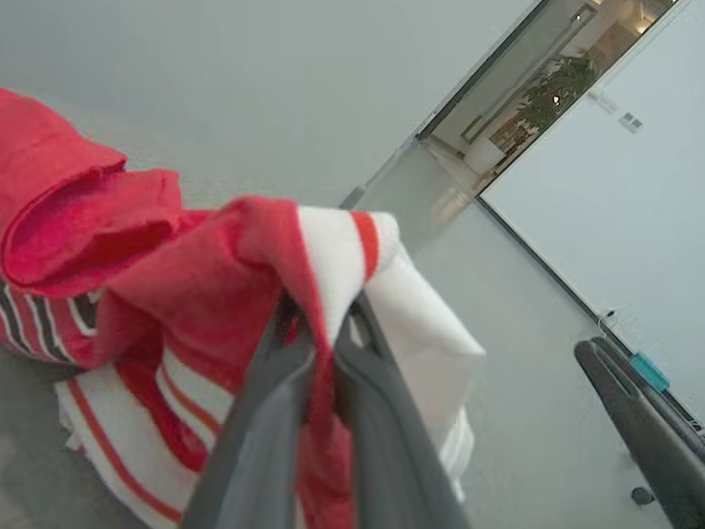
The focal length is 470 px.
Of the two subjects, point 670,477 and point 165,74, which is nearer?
point 670,477

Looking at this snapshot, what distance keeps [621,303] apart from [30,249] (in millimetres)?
3692

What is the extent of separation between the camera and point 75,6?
53.0 cm

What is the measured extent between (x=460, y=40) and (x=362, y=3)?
326 mm

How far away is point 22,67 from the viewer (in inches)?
21.33

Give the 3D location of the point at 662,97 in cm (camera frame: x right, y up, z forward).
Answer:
(203.0, 109.6, 320.3)

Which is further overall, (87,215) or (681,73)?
(681,73)

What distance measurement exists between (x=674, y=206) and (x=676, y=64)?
0.932m

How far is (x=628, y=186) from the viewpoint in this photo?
3287 mm

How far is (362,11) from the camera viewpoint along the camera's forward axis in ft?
2.703

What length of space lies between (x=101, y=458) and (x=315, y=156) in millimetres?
954

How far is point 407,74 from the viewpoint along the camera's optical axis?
1035 mm

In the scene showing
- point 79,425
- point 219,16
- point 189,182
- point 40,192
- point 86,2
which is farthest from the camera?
point 219,16

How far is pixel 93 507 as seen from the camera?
0.524ft

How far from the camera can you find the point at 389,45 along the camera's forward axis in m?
0.931

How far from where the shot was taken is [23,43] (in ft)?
1.713

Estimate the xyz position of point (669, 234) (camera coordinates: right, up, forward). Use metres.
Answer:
(2.036, 0.195, 3.169)

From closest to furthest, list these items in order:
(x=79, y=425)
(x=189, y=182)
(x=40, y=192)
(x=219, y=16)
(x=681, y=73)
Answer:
(x=40, y=192) < (x=79, y=425) < (x=189, y=182) < (x=219, y=16) < (x=681, y=73)

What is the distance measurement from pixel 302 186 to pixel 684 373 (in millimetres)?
3113

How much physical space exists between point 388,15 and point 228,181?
59.3 cm

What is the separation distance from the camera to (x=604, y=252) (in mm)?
3349

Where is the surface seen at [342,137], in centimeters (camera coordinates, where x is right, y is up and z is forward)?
(-2.5, 29.3, 107.2)

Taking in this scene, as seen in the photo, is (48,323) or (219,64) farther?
(219,64)
